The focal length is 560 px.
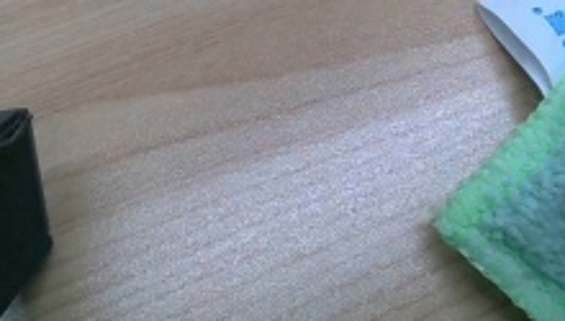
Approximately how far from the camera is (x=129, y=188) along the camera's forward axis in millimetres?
99

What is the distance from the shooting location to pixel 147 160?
0.101 m

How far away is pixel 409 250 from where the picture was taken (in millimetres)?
96

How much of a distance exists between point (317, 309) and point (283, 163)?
26 mm

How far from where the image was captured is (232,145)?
102mm

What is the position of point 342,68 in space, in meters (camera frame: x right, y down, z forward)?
(0.012, -0.018, 0.108)

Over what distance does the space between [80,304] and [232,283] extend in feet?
0.082

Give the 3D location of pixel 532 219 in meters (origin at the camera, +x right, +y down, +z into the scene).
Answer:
(0.039, 0.009, 0.086)

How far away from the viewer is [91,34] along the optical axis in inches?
4.33

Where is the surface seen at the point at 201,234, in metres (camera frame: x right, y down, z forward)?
(-0.014, 0.013, 0.096)

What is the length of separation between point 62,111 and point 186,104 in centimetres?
2.3

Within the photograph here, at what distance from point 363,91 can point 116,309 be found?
0.059 m

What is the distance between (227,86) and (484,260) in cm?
5.5

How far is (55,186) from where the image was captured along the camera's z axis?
99 millimetres

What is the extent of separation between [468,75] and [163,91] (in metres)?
0.059

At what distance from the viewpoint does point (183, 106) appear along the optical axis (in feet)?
0.343

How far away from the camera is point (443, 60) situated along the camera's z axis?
0.359ft

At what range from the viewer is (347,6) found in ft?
0.372
